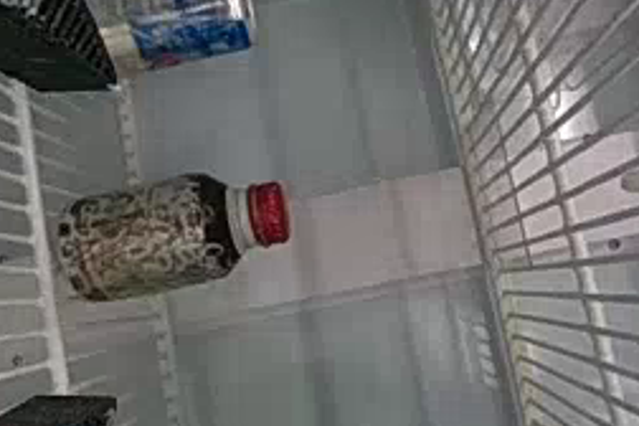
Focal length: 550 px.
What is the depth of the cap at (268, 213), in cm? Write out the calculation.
Physical size ≈ 3.5 cm
Endpoints: (265, 183), (272, 244)
Size in pixels = √((272 − 265)² + (244 − 183)²) = 61 px
Distance = focal length × physical size ÷ size in pixels = 550 × 3.5 ÷ 61 = 31.6 cm
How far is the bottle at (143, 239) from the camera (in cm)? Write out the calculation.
Physical size ≈ 12.9 cm
Endpoints: (60, 259), (285, 208)
Size in pixels = √((285 − 60)² + (259 − 208)²) = 231 px
Distance = focal length × physical size ÷ size in pixels = 550 × 12.9 ÷ 231 = 30.7 cm
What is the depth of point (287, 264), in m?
0.47
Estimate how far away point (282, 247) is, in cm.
46.6
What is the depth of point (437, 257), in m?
0.45
